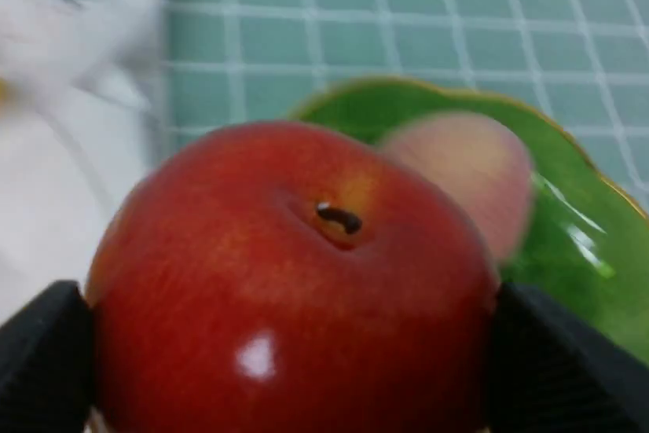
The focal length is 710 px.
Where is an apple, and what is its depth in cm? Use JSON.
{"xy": [293, 282], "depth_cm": 9.1}
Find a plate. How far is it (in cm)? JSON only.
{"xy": [593, 257], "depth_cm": 35.3}
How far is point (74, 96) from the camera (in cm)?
27.4
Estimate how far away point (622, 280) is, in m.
0.344
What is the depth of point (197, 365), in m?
0.090
